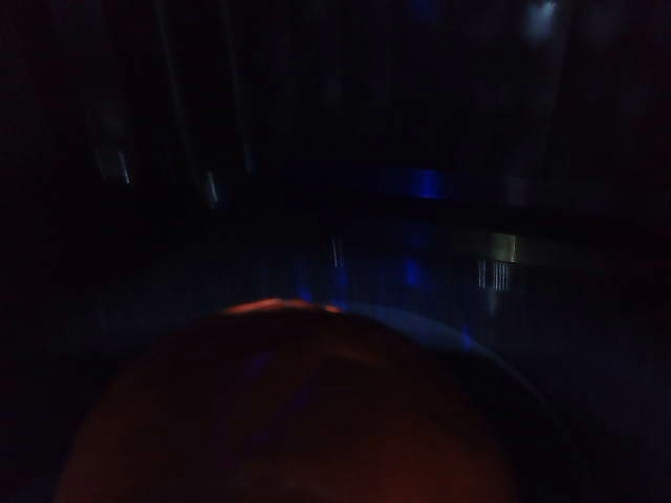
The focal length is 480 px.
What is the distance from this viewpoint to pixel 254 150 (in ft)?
0.975

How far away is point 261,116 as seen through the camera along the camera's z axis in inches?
11.35

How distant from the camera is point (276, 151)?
0.970 feet

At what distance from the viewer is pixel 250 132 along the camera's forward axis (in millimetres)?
293
